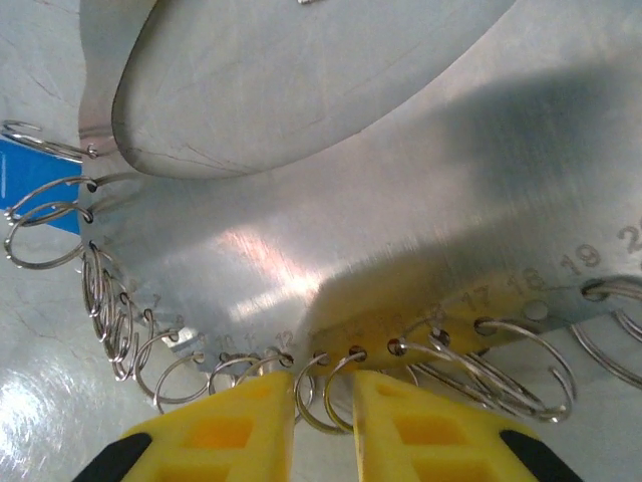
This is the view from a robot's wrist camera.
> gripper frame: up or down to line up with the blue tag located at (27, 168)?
Up
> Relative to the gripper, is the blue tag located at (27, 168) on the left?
Yes
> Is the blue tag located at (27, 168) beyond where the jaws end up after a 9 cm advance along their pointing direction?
No
